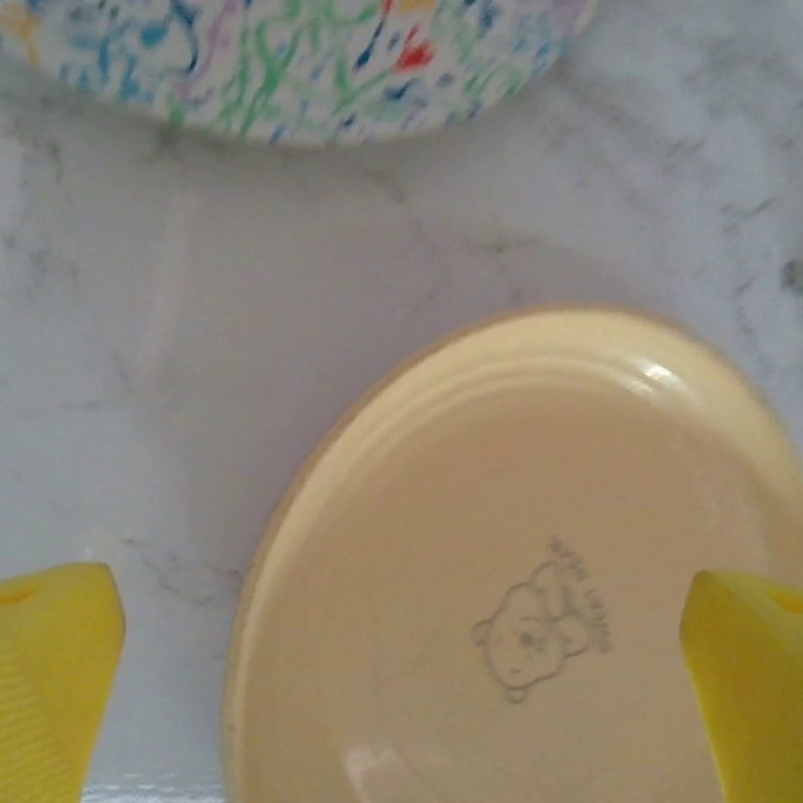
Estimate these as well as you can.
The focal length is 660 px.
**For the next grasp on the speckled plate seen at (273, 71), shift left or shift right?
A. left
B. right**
A

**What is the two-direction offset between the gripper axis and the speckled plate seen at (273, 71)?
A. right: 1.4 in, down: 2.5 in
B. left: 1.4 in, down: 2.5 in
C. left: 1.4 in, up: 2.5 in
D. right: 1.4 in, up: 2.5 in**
C

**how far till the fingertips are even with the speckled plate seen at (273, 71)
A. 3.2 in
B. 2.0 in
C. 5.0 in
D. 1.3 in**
C

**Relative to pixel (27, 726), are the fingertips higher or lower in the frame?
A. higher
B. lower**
A

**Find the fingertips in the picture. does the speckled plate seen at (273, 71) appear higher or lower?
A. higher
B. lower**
A

